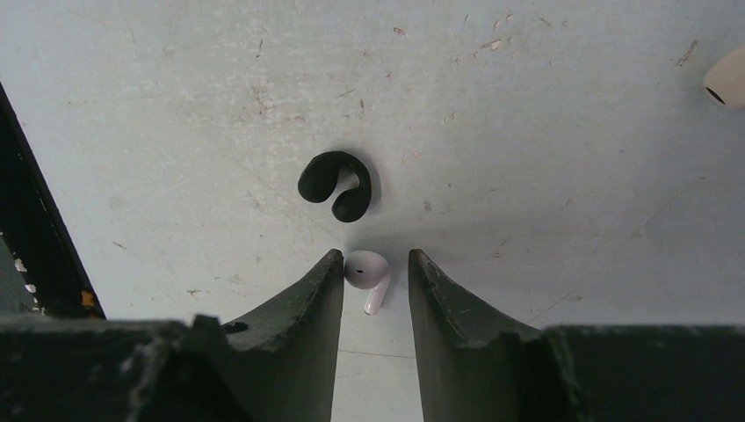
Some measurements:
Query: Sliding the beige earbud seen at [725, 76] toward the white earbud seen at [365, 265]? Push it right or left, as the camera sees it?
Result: left
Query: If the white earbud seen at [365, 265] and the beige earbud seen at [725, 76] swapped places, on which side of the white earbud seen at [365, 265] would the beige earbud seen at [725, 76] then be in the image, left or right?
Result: left
